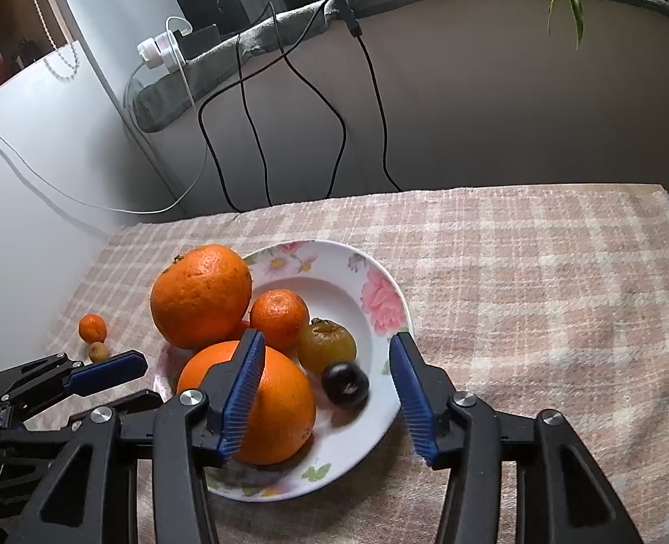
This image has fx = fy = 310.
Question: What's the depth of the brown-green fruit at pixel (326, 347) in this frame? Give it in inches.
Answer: 6.6in.

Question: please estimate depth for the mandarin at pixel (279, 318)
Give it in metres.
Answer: 0.189m.

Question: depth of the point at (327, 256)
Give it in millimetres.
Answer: 219mm.

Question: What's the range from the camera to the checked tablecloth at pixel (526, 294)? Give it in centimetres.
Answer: 17.8cm.

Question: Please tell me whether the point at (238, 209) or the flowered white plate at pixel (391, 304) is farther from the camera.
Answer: The point at (238, 209).

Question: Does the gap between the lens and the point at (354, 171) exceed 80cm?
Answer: Nope.

